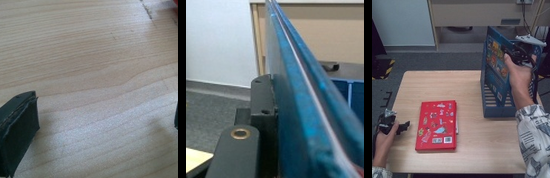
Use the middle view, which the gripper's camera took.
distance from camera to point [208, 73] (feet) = 5.8
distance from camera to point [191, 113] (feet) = 5.4
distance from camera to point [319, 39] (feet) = 4.6
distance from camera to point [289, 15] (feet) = 4.5
